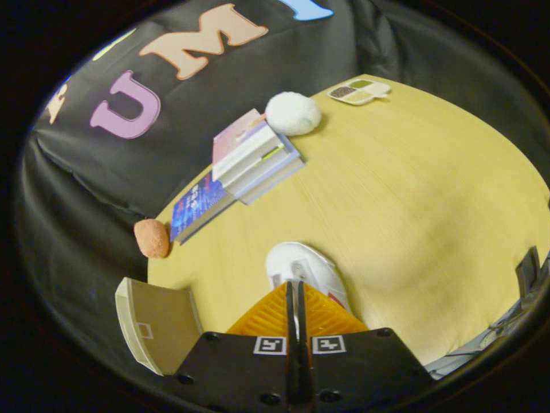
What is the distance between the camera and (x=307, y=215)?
308mm

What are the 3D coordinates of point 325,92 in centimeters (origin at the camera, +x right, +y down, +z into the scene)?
(16.6, -47.1, 53.9)

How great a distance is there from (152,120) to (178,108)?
0.385ft

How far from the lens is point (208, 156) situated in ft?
2.355

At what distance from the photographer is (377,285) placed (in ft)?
0.634

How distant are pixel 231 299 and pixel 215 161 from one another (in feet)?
1.124

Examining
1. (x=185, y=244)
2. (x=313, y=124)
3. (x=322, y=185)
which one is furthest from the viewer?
(x=185, y=244)

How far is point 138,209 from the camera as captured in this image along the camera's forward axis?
798 mm

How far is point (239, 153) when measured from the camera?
1.195 feet

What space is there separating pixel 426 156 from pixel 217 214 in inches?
18.45

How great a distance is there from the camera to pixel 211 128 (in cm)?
62.1

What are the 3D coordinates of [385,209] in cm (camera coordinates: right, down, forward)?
(15.7, 0.3, 23.5)

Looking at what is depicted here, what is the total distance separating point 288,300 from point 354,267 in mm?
150

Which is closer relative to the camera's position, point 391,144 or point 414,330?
point 414,330

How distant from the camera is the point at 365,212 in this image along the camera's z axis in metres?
0.252

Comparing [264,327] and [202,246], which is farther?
[202,246]

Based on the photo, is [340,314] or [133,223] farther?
[133,223]

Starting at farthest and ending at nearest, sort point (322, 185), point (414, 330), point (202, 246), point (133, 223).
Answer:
point (133, 223) > point (202, 246) > point (322, 185) > point (414, 330)

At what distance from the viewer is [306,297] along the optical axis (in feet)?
0.376

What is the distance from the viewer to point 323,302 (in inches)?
4.19

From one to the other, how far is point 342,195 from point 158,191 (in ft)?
2.711

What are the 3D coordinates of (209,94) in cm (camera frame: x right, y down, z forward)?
(-23.3, -43.5, 50.2)

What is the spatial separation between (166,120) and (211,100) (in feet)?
0.609
